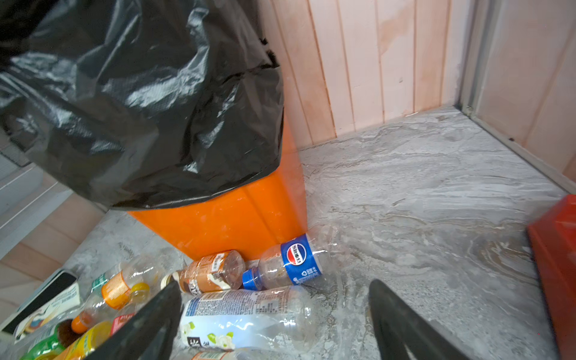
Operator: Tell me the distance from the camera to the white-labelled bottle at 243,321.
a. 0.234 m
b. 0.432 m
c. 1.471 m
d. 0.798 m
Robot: a
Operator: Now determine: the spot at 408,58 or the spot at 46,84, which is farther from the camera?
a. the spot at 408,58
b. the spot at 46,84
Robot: a
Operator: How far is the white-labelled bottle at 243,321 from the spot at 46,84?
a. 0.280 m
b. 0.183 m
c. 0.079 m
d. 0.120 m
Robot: a
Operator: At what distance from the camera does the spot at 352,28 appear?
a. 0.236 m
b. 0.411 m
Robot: b
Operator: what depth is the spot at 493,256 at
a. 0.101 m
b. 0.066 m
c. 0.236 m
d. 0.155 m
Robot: c
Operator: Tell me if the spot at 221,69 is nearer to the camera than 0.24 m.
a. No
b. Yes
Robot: b
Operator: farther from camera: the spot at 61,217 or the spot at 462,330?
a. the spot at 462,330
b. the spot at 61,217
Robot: b
